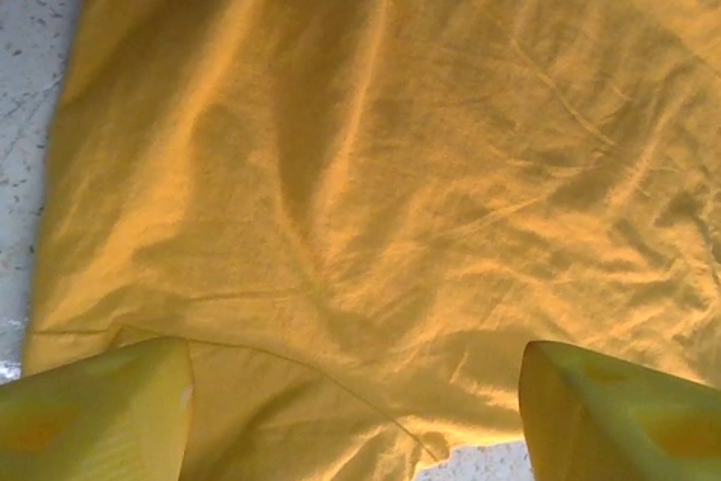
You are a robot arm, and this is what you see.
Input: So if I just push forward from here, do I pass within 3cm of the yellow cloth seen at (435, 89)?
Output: no
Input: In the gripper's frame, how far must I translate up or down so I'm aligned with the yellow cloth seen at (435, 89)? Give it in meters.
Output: 0.025m down
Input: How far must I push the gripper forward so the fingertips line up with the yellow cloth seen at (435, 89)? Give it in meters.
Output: 0.193m
